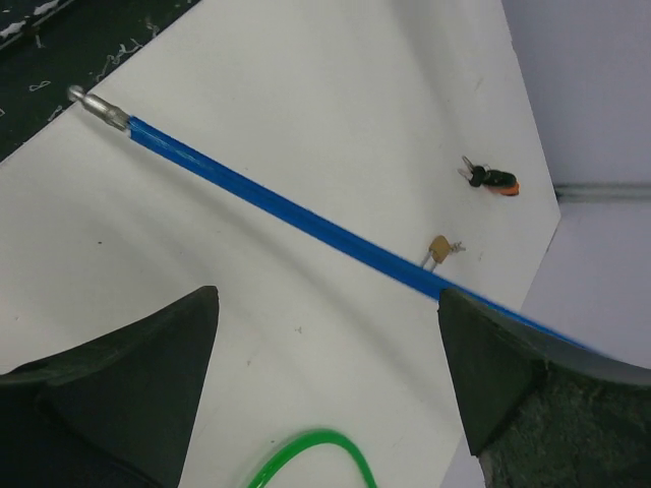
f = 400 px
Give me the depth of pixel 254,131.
Roughly 343 mm.
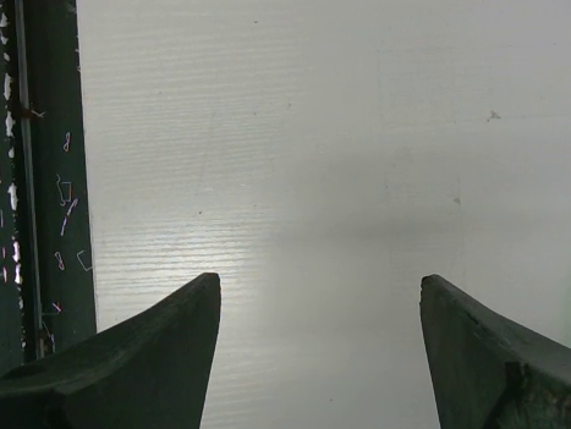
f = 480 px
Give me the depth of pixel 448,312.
Roughly 114 mm.
